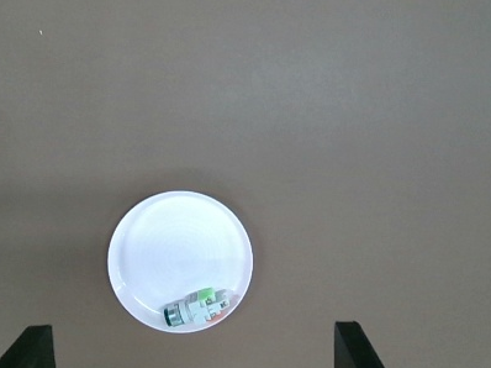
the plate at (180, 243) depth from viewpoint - 621 mm.
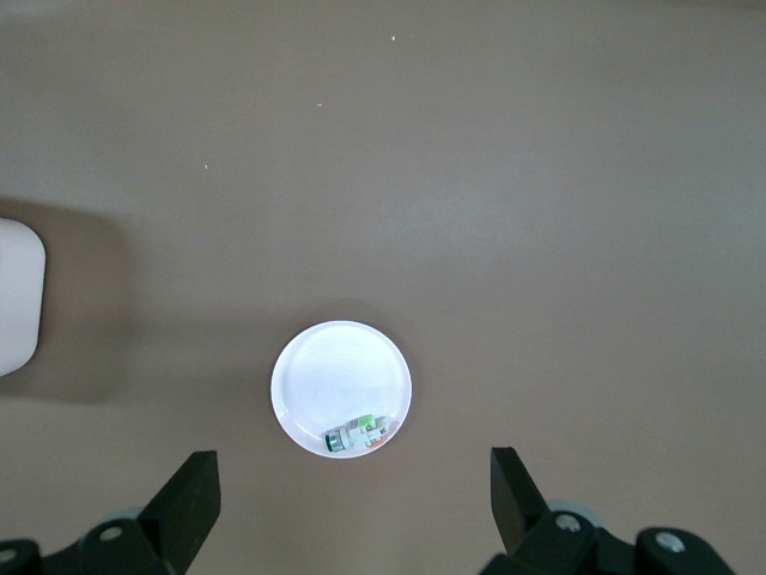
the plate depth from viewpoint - 622 mm.
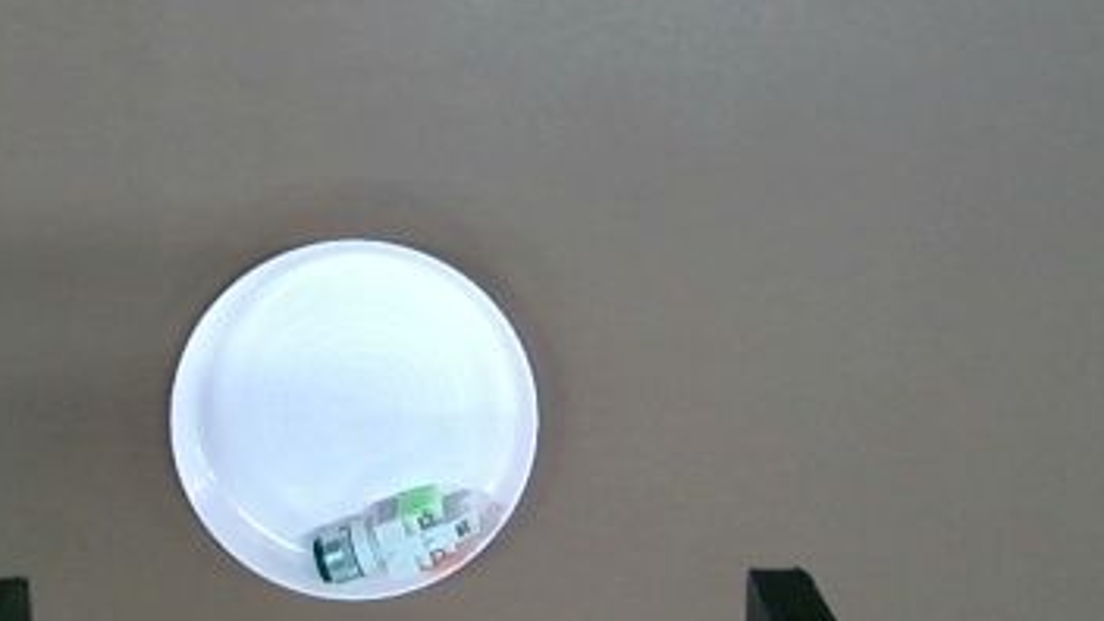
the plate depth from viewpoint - 624 mm.
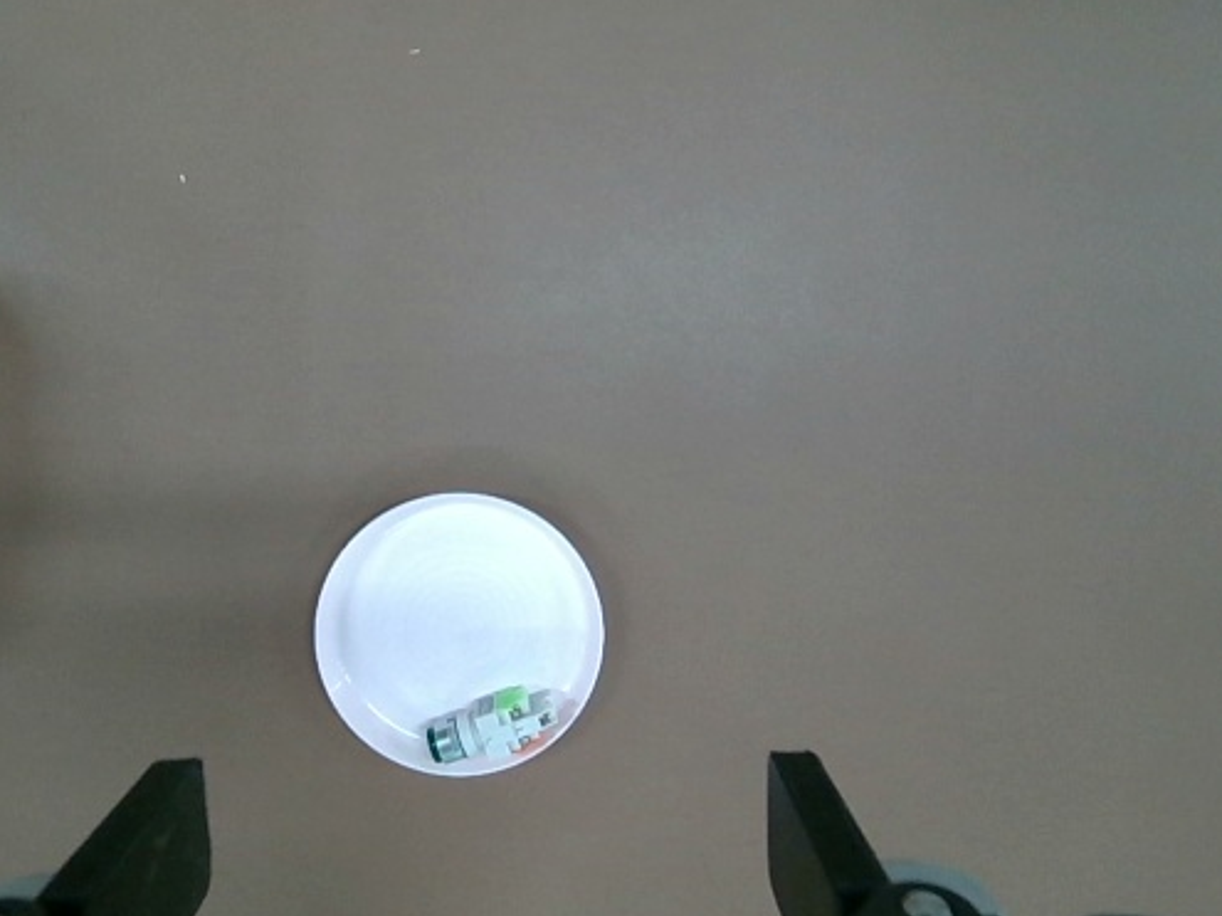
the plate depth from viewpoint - 624 mm.
